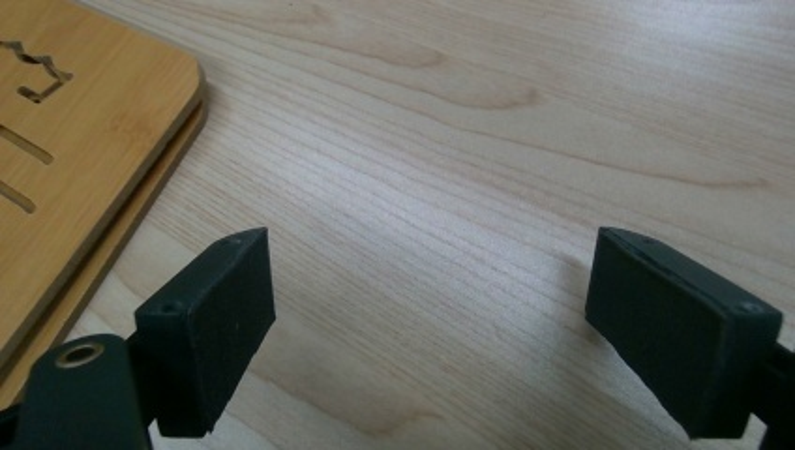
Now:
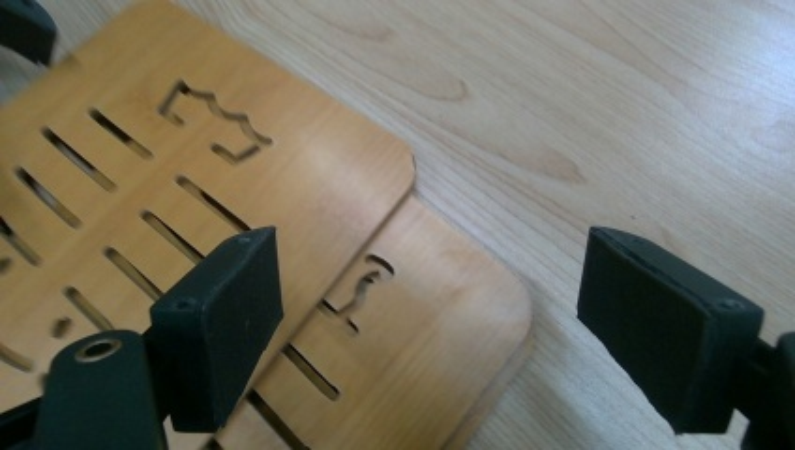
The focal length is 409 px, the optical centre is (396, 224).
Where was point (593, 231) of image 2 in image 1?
on the gripper
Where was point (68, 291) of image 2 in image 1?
out of view
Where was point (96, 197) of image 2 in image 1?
out of view
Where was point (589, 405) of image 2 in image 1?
[252, 145]
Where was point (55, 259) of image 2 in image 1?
out of view
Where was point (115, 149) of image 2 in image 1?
out of view
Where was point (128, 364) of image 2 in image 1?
on the gripper
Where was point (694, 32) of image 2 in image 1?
out of view
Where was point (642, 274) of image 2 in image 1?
on the gripper
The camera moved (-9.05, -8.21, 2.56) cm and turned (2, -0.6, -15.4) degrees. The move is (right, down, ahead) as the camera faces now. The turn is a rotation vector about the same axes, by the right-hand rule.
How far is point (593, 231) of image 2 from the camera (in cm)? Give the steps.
In image 1: it moves with the camera, so can't triangulate
Estimated depth ≈ 8.6 cm
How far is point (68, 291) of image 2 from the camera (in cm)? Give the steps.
In image 1: out of view, so can't triangulate
Estimated depth ≈ 12.3 cm
